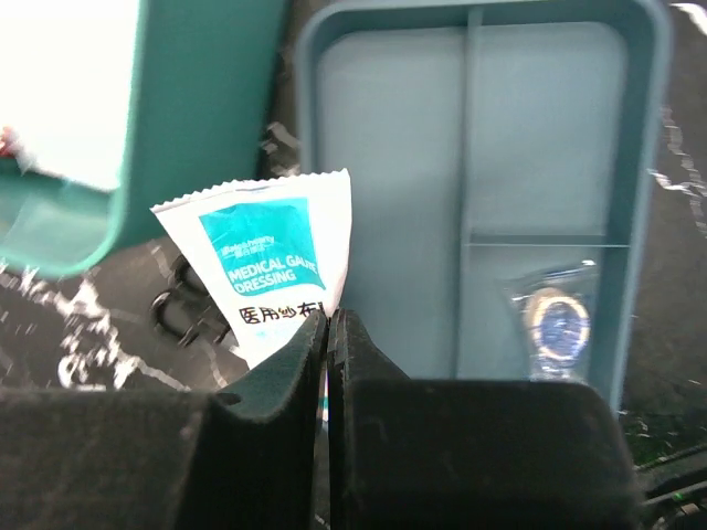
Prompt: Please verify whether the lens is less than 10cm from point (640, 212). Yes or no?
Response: no

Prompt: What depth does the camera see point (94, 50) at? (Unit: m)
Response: 0.222m

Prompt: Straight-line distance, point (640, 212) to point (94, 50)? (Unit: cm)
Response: 27.8cm

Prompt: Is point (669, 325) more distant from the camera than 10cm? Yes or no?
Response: yes

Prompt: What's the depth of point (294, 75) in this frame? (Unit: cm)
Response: 22.2cm

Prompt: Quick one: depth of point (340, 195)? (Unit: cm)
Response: 12.6cm

